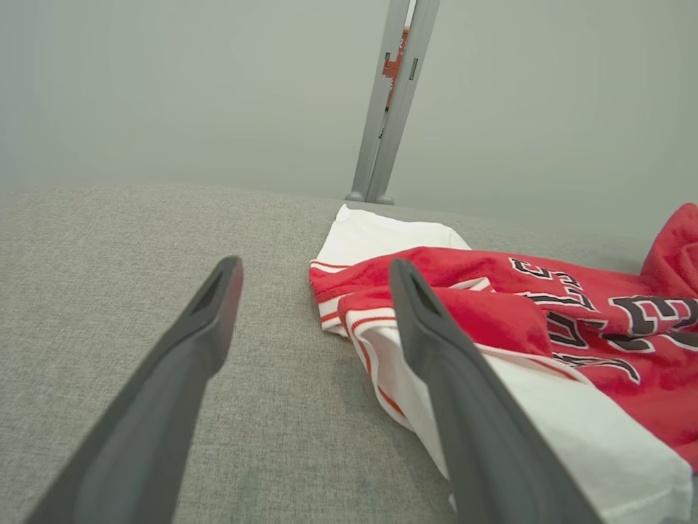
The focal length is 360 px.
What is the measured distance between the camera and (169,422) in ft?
0.20

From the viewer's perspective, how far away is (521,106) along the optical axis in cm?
68.1

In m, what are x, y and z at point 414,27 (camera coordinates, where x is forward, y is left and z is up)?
(0.580, -0.108, 0.384)

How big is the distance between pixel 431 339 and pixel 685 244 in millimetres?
357

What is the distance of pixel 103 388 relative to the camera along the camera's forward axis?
0.17 metres

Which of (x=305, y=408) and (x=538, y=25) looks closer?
(x=305, y=408)

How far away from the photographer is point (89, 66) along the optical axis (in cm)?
52.6

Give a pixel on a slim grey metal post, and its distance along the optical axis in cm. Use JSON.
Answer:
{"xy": [391, 102], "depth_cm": 64.6}

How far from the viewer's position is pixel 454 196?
2.557 ft

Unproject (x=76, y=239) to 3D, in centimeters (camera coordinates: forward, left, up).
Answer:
(25.8, 21.7, 1.8)

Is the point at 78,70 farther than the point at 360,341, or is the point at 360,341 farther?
the point at 78,70

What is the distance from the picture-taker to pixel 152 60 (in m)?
0.54

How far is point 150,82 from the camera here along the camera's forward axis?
1.829ft

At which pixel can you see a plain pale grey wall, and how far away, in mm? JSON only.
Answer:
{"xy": [129, 87], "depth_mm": 556}

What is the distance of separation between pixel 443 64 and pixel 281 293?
560 mm

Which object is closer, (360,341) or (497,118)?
(360,341)

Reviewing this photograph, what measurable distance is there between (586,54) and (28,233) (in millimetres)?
848

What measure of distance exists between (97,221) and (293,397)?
0.23 m

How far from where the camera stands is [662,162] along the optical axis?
79.7 centimetres
